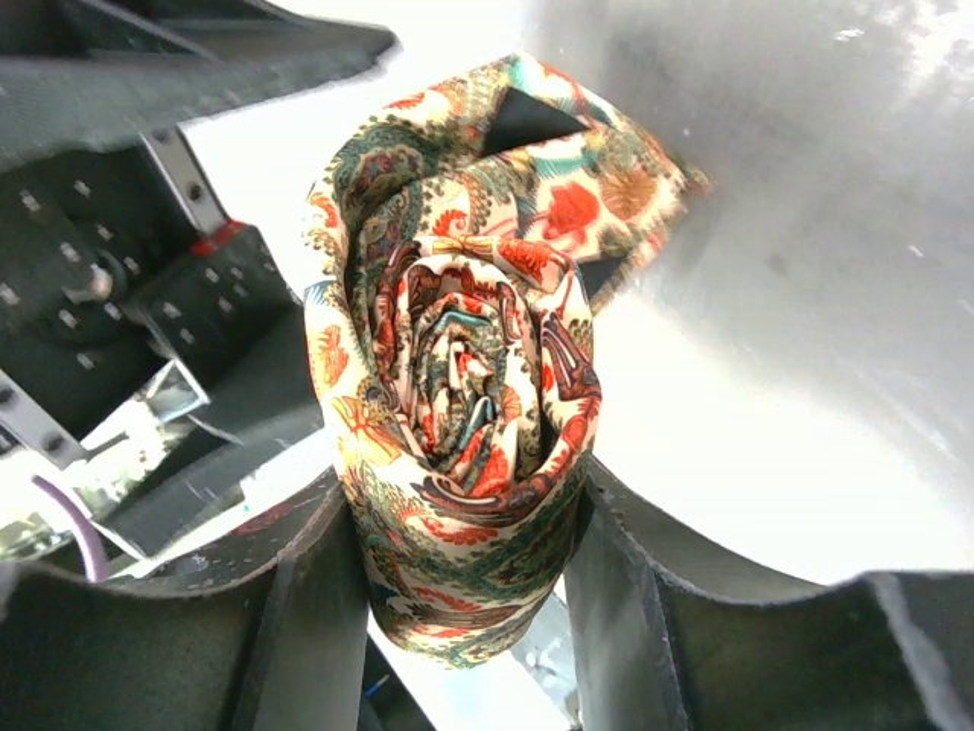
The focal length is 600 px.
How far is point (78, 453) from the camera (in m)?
0.171
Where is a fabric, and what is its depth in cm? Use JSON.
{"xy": [448, 308], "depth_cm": 10.5}
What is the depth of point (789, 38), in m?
0.121
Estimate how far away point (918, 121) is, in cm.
11.1
